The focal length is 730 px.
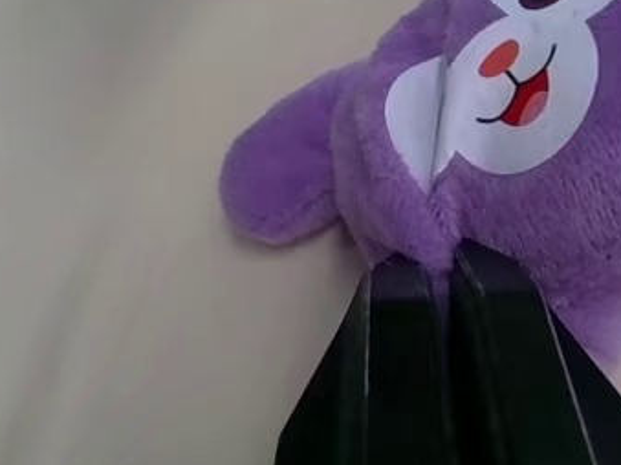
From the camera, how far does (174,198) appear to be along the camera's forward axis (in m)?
0.15

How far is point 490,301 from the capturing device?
8.0 centimetres

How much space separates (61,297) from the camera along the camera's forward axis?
0.14m

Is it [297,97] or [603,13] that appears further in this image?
[297,97]

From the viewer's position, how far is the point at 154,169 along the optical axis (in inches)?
6.16

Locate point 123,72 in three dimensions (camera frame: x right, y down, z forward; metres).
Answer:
(-0.045, -0.039, 0.182)

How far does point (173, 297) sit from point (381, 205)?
0.05 metres

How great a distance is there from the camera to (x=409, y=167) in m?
0.10

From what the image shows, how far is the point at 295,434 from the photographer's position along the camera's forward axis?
0.07 m

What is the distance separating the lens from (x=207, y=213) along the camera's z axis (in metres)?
0.14

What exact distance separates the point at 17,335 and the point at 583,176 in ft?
0.35

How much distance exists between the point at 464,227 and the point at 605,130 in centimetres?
2.2

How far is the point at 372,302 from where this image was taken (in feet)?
0.27

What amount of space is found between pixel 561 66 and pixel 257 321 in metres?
0.07

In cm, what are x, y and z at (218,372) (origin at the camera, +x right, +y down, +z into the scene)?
(-1.5, 2.3, 12.2)

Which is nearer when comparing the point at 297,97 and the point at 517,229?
the point at 517,229

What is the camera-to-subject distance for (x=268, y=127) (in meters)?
0.14

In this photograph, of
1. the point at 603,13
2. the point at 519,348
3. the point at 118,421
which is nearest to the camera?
the point at 519,348

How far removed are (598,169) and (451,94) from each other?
1.07 inches

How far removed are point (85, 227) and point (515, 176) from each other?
0.309 feet

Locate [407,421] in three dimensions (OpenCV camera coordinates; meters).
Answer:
(0.009, 0.017, 0.063)

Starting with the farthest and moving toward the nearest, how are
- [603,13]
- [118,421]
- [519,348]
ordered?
[118,421]
[603,13]
[519,348]

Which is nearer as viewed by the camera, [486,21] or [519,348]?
[519,348]
